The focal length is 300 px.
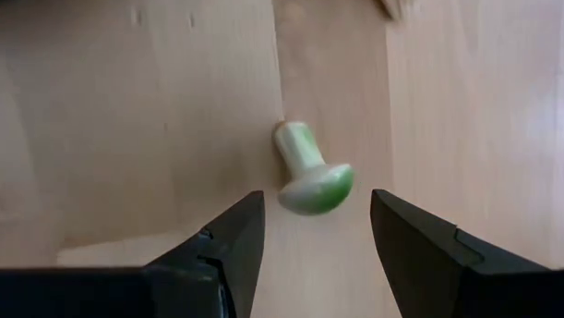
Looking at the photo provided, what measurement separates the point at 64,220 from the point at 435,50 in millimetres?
165

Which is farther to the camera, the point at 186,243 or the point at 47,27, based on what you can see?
the point at 47,27

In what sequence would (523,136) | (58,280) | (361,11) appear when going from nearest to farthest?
(58,280), (361,11), (523,136)

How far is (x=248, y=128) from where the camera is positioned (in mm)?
118

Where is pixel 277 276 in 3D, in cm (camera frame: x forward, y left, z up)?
(13.1, 0.2, -5.1)

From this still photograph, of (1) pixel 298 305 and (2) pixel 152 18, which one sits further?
(1) pixel 298 305

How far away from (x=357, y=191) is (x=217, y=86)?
0.075m

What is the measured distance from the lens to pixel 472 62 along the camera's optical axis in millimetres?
138

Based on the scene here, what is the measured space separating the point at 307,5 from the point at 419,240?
9.4cm

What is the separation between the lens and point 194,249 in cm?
6.6

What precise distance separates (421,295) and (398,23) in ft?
0.350

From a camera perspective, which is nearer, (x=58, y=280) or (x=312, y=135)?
(x=58, y=280)

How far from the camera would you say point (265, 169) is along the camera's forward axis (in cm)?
12.3

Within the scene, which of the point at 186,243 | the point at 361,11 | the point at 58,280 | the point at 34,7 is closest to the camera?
the point at 58,280

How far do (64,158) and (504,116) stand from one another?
0.193 meters

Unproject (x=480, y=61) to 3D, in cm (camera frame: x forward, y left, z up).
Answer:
(13.9, -9.3, 4.6)

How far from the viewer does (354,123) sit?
5.05 inches

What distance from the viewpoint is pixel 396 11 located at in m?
0.125

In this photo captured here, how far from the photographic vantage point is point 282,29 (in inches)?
4.55

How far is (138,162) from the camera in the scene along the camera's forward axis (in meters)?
0.111

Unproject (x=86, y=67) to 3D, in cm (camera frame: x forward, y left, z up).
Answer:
(10.3, 6.7, 3.1)

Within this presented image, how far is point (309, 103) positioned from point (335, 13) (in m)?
0.038

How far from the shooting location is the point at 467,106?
141mm
